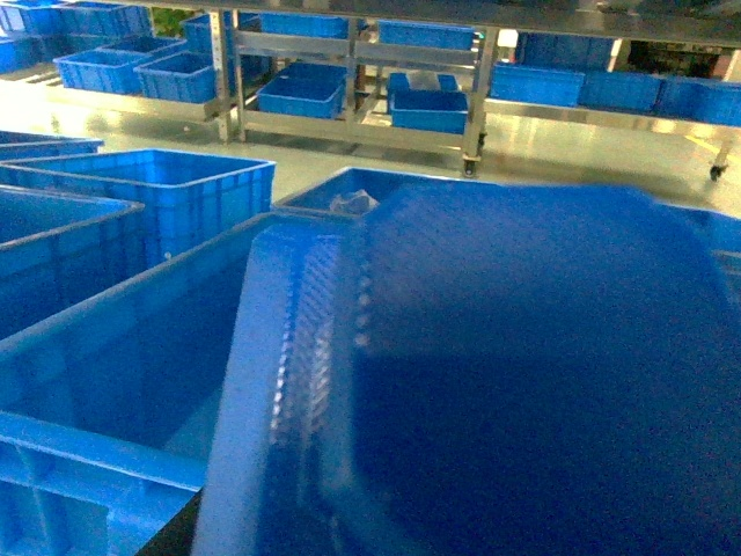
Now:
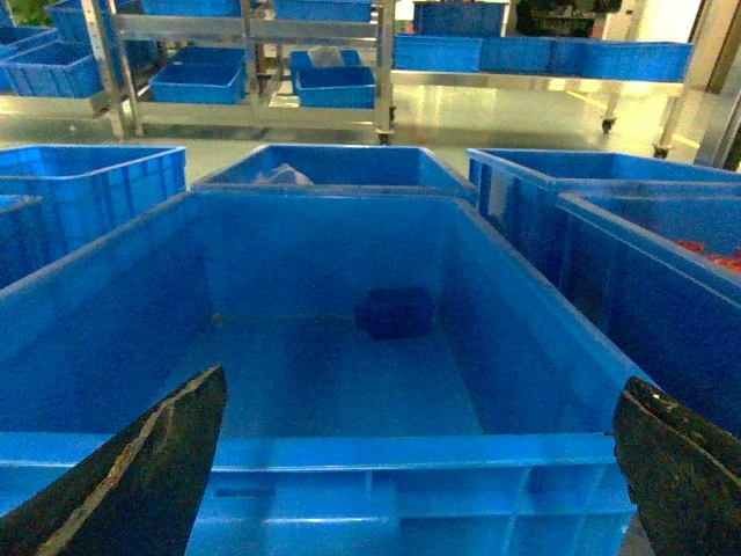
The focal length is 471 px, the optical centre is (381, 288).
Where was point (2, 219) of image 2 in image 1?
[110, 223]
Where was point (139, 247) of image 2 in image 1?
[215, 263]
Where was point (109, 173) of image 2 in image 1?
[204, 183]
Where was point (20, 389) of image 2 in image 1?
[96, 384]
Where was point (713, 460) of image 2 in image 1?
on the gripper
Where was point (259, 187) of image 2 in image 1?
[331, 215]
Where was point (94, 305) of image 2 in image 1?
[167, 314]
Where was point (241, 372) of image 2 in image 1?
hidden
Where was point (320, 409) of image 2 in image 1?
hidden
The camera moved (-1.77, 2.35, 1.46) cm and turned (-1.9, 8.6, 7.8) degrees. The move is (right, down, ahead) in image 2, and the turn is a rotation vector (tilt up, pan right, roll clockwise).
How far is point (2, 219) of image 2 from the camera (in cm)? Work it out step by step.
Same point in image 1: (110, 223)
Lens distortion: small
Without the rotation = (110, 223) rotated by (1.9, -8.6, -7.8) degrees = (-4, 246)
Parallax in y = 246 - 219 = 27 px
Pixels from centre = 246 - 288 = -42 px
Depth = (focal length * move down - pixels from centre * move ahead) / parallax = (471 * 2.35 - (-42) * 1.46) / 27 = (1106.85 - (-61.32)) / 27 = 1168.17 / 27 = 43.3 cm
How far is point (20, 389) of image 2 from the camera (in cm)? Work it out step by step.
Same point in image 1: (96, 384)
Lens distortion: small
Without the rotation = (96, 384) rotated by (1.9, -8.6, -7.8) degrees = (9, 424)
Parallax in y = 424 - 389 = 35 px
Pixels from centre = 424 - 288 = 136 px
Depth = (focal length * move down - pixels from centre * move ahead) / parallax = (471 * 2.35 - 136 * 1.46) / 35 = (1106.85 - 198.56) / 35 = 908.29 / 35 = 26.0 cm
